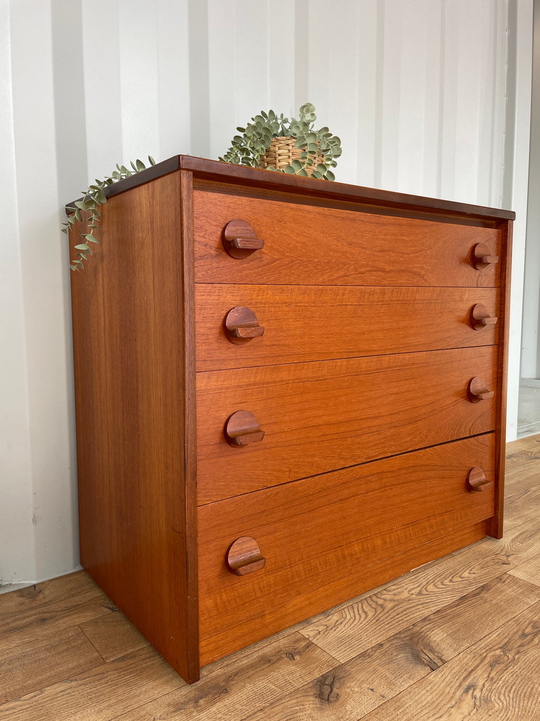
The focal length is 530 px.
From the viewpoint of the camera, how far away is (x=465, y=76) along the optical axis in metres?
2.07

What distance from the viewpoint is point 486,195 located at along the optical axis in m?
2.21

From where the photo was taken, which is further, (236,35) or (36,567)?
(236,35)

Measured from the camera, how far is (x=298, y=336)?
0.95 metres

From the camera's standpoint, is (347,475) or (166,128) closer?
(347,475)

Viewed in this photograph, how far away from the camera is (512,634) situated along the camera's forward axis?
3.28ft

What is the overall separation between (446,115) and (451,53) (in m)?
0.24

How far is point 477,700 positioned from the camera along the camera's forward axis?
2.75ft

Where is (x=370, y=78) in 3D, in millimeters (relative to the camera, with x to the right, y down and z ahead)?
(336, -944, 1769)

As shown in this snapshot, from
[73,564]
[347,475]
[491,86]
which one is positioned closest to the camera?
[347,475]

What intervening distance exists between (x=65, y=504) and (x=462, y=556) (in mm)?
971

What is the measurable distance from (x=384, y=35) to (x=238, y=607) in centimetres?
182

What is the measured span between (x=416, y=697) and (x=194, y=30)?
1.52 metres

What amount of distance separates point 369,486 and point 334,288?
417 mm

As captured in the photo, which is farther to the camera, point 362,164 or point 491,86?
point 491,86

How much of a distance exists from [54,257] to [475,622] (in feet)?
3.83

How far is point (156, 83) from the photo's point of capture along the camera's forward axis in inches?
50.6

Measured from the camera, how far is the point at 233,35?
4.63ft

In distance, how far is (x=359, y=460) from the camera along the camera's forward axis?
1.07 metres

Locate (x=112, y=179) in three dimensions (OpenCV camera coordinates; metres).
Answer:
(-0.30, -0.34, 1.00)

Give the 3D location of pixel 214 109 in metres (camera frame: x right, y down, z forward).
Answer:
(-0.15, -0.66, 1.39)

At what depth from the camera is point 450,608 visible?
3.56 feet

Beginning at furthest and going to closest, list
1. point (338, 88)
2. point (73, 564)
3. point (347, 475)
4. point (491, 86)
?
point (491, 86) → point (338, 88) → point (73, 564) → point (347, 475)
